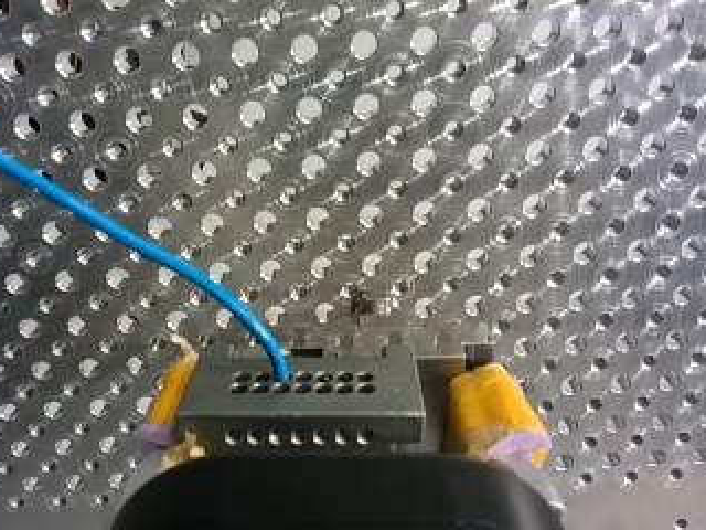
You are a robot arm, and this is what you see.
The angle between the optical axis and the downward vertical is 23°.
